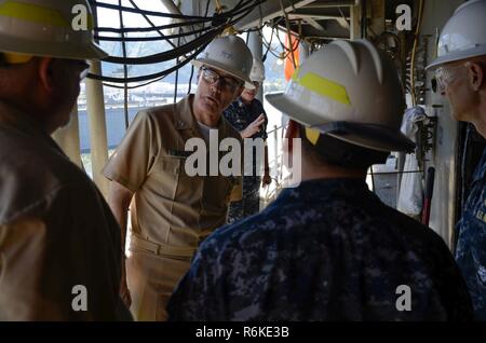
Next, the distance between the white hard hat at pixel (x=348, y=97) and the short sleeve at pixel (x=134, y=153). A rough figure will do.
=> roughly 3 ft
What depth does the camera see the man wearing white hard hat at pixel (x=329, y=217) at? A rough figure will do.
=> roughly 5 ft
Longest dimension, the short sleeve at pixel (x=134, y=153) vs the eyeglasses at pixel (x=223, y=80): which is greater?
=> the short sleeve
